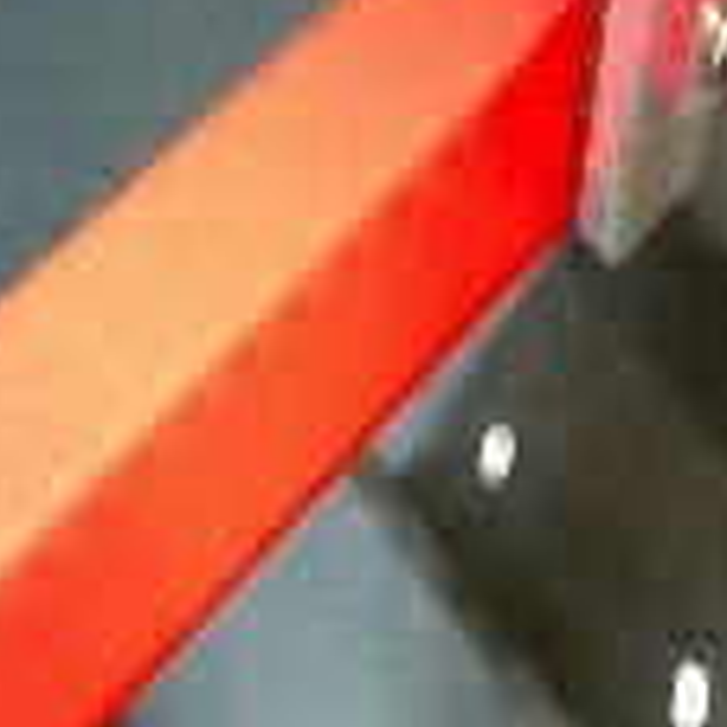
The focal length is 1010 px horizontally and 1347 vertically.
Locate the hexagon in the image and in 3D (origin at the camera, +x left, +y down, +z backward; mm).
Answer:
[196,402], at (18, 3, -114)

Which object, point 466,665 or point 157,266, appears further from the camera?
point 466,665

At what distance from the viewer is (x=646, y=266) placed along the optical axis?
299mm

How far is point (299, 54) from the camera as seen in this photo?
0.425 ft

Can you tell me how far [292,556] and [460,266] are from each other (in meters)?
0.20

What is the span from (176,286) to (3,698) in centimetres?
3.8

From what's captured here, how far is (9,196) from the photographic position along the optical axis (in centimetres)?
39.6

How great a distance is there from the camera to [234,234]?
4.72 inches

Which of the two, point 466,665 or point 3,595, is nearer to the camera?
point 3,595

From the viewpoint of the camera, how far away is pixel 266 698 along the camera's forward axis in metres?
0.32

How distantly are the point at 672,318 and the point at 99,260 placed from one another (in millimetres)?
215

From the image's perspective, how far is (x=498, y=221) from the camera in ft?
0.45

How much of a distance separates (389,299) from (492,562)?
18.2cm

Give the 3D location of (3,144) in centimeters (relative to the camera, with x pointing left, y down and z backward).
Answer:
(14.1, -6.5, -40.3)

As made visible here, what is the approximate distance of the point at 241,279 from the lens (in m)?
0.12

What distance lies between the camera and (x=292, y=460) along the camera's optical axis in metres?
0.13

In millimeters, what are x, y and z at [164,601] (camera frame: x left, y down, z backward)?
(23, 21, -123)

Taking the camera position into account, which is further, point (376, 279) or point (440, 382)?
point (440, 382)
